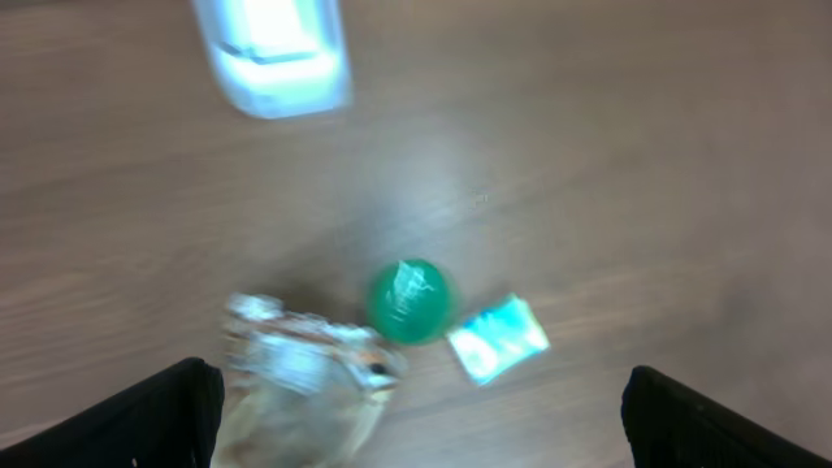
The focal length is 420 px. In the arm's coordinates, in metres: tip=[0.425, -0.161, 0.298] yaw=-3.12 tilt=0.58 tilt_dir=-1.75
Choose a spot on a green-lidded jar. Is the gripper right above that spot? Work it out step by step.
Green-lidded jar: at (411, 300)
Going straight down, the gripper lands at: (376, 311)
Offset right in the picture ≈ 0.026 m
Offset up in the picture ≈ 0.008 m
Picture right, in the arm's axes = (cos(yaw), sin(yaw)) = (cos(-3.12), sin(-3.12)) = (-1.000, -0.022)
Picture up, in the arm's axes = (-sin(yaw), cos(yaw)) = (0.022, -1.000)
Move = offset right × picture right + offset up × picture up = 0.026 × (-1.000, -0.022) + 0.008 × (0.022, -1.000) = (-0.026, -0.009) m
New position = tip + move = (0.425, -0.161) + (-0.026, -0.009) = (0.399, -0.170) m
Distance to move = √((-0.026)² + (-0.009)²) = 0.028 m
Lined up (within 0.02 m)? 0.028 ≥ 0.02, so no
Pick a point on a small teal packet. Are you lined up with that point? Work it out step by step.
Small teal packet: at (501, 337)
Going straight down, the gripper lands at: (376, 311)
Offset right in the picture ≈ 0.114 m
Offset up in the picture ≈ -0.026 m
Picture right, in the arm's axes = (cos(yaw), sin(yaw)) = (cos(-3.12), sin(-3.12)) = (-1.000, -0.022)
Picture up, in the arm's axes = (-sin(yaw), cos(yaw)) = (0.022, -1.000)
Move = offset right × picture right + offset up × picture up = 0.114 × (-1.000, -0.022) + (-0.026) × (0.022, -1.000) = (-0.115, 0.023) m
New position = tip + move = (0.425, -0.161) + (-0.115, 0.023) = (0.310, -0.138) m
Distance to move = √((-0.115)² + 0.023²) = 0.117 m
Lined up (within 0.02 m)? 0.117 ≥ 0.02, so no
